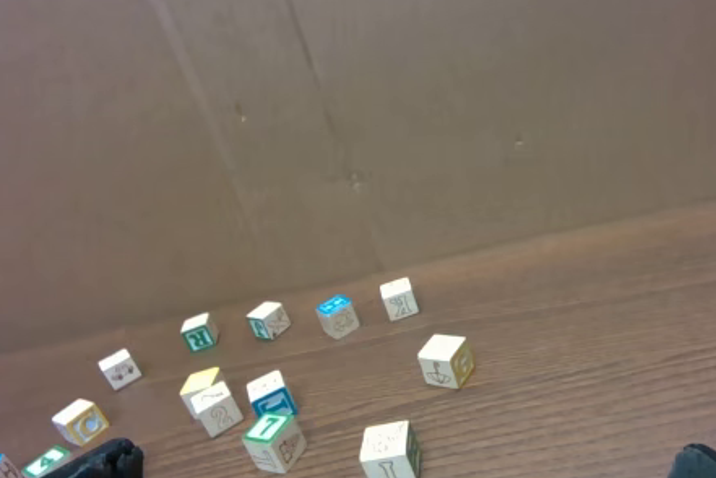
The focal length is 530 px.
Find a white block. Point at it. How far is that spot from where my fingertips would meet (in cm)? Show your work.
Where the fingertips would meet: pixel (418, 469), depth ≈ 9.5 cm
White block: pixel (388, 454), depth ≈ 32.6 cm
Ahead = object depth − fingertip depth = 32.6 − 9.5 = 23.1 cm
Right of the fingertips ≈ -1.9 cm
Down from the fingertips ≈ 7.6 cm
Straight-line distance = √(ahead² + right² + down²) = √(23.1² + (-1.9)² + 7.6²) = 24.4 cm
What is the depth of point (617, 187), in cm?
58.9
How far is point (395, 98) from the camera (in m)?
0.572
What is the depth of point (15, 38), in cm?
59.4
